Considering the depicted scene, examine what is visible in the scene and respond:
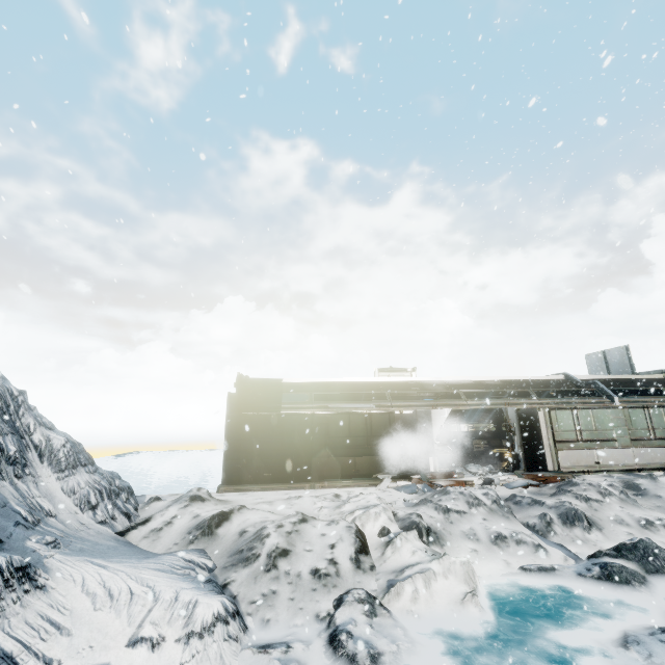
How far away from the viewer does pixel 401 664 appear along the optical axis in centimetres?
500

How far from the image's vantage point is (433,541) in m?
8.40

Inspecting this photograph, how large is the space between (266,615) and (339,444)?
8.04 meters

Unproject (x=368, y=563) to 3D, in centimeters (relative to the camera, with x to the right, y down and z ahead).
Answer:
(81, 521, 749)

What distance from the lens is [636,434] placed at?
15.2 meters

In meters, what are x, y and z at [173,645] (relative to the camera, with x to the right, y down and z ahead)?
(-2.38, 4.67, 4.96)

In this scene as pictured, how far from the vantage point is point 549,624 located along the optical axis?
244 inches

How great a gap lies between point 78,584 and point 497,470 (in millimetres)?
15046

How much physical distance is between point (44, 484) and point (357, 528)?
772 cm

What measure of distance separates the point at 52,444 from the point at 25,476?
3.73 feet

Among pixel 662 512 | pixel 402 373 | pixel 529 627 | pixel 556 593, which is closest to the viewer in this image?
pixel 529 627

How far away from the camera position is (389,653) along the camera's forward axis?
5.12 metres

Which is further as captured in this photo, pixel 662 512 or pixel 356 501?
pixel 662 512

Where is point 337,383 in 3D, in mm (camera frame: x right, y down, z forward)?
(244, 2683, 17344)

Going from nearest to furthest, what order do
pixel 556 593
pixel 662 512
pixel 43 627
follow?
pixel 43 627 → pixel 556 593 → pixel 662 512

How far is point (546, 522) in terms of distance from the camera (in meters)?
9.45

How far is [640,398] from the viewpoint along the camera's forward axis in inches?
642

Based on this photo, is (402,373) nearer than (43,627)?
No

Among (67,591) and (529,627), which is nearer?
(67,591)

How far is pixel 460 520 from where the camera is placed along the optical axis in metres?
9.35

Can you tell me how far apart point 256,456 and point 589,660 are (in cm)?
1104

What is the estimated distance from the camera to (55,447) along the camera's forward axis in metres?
8.79

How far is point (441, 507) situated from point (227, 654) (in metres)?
6.51
